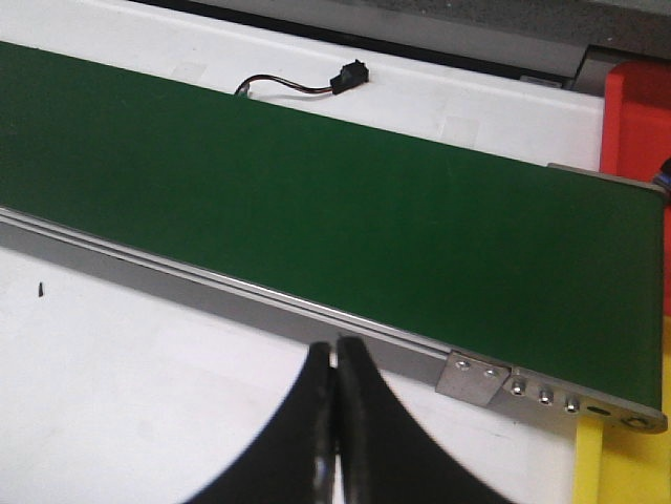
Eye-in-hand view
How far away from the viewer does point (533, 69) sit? 50.9 centimetres
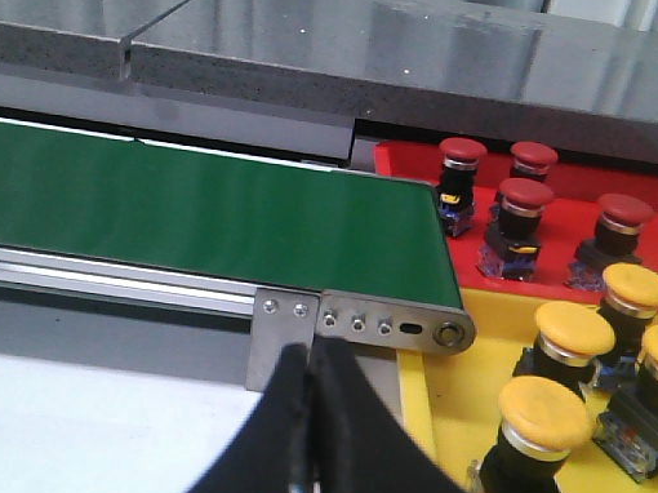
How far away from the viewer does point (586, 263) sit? 47.4 centimetres
